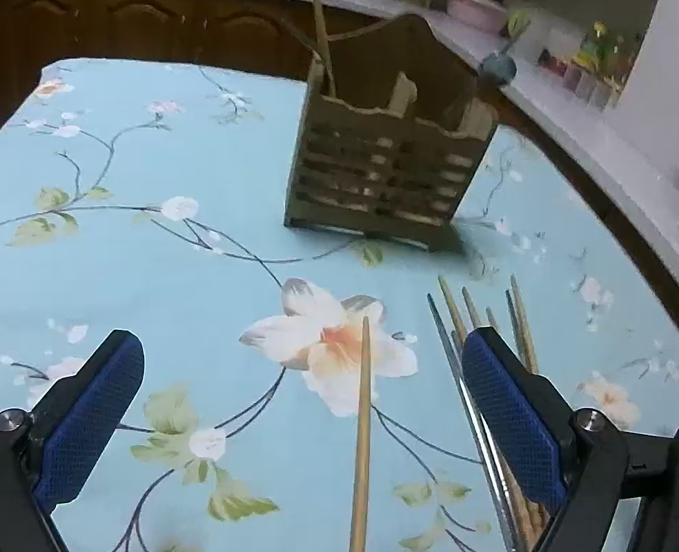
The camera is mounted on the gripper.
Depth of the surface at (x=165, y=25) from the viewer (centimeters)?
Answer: 104.0 centimeters from the camera.
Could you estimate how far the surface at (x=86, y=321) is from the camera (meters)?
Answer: Roughly 0.232 meters from the viewpoint.
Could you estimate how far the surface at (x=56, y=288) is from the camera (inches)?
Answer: 9.4 inches.
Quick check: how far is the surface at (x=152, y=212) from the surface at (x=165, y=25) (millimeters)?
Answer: That's roughly 1071 millimeters.
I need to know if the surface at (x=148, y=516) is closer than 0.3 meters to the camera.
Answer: yes
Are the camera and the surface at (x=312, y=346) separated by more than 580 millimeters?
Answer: no
